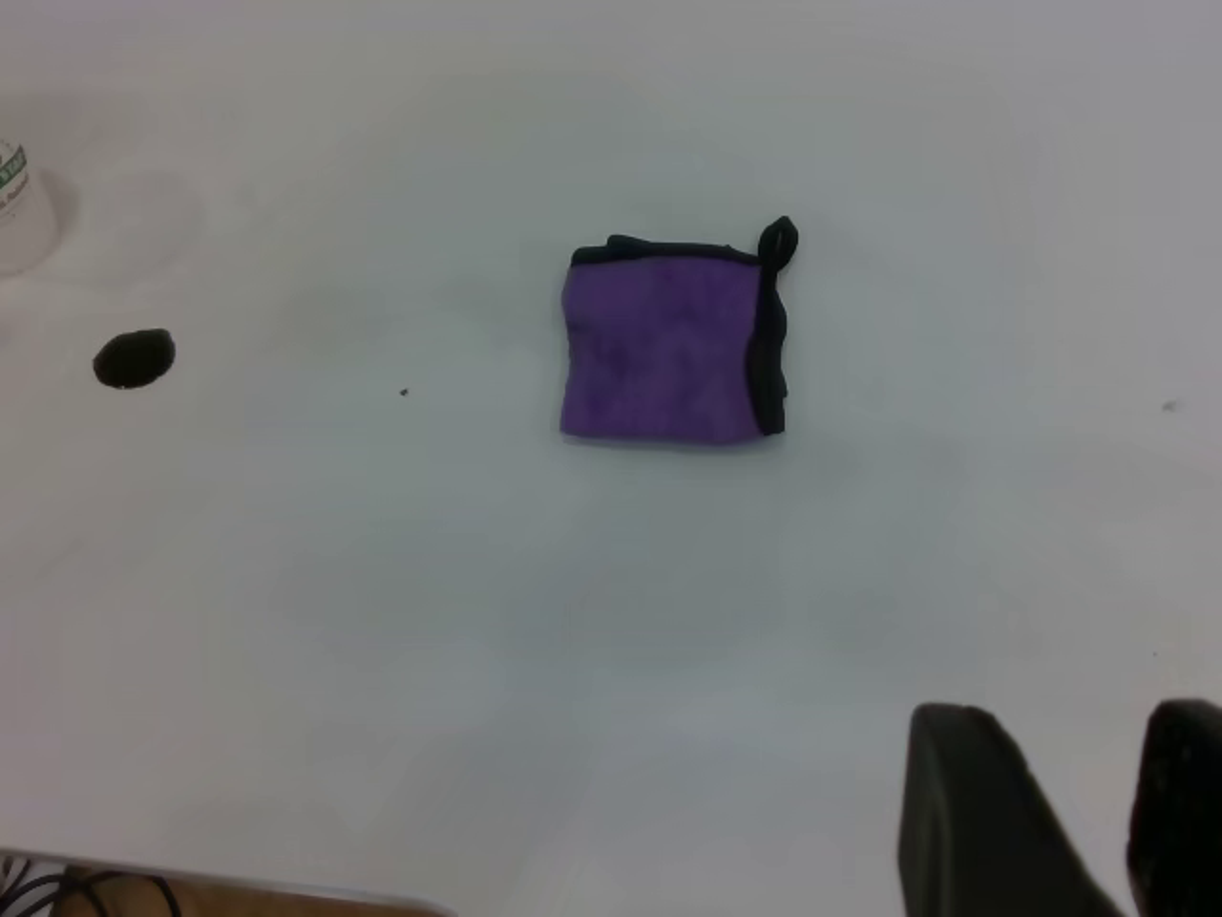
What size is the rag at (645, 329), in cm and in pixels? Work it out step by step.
Actual size ~ 11.2 cm
Edge pixels: (565, 328), (785, 331)
Apparent size = sqrt((785 - 565)**2 + (331 - 328)**2) = 220 px
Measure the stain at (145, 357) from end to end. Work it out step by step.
Actual size ~ 4.3 cm
Edge pixels: (95, 368), (175, 352)
Apparent size = sqrt((175 - 95)**2 + (368 - 352)**2) = 82 px
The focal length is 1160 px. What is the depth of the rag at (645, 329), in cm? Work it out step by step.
Distance = focal length * actual size / apparent size = 1160 * 11.2 / 220 = 59.1 cm
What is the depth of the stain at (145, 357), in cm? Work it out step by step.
Distance = focal length * actual size / apparent size = 1160 * 4.3 / 82 = 60.8 cm
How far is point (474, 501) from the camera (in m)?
0.557
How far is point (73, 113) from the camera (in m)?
0.732
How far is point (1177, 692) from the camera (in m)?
0.479
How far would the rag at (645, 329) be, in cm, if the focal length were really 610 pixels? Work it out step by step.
Distance = focal length * actual size / apparent size = 610 * 11.2 / 220 = 31.1 cm
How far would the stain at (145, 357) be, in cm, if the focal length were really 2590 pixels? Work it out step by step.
Distance = focal length * actual size / apparent size = 2590 * 4.3 / 82 = 135.8 cm
